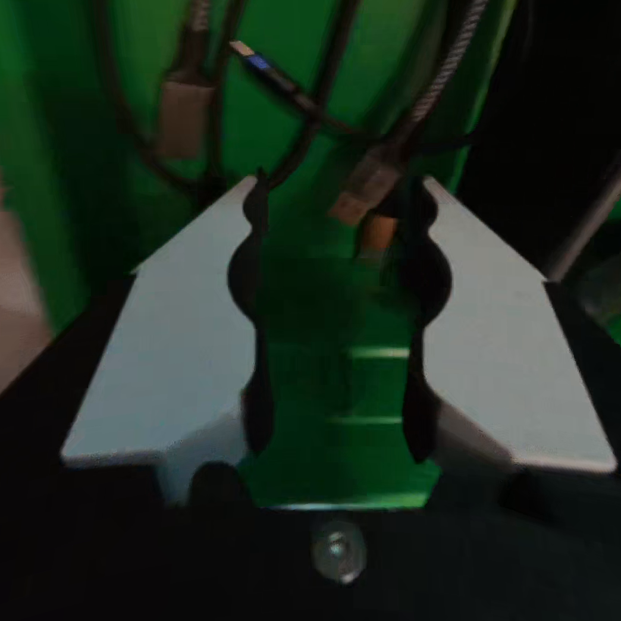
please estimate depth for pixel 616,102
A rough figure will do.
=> 9 cm
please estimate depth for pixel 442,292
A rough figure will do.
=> 10 cm
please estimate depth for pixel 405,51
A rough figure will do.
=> 15 cm
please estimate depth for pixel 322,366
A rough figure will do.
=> 19 cm
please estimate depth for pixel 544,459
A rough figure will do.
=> 7 cm
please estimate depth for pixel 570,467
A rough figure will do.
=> 6 cm
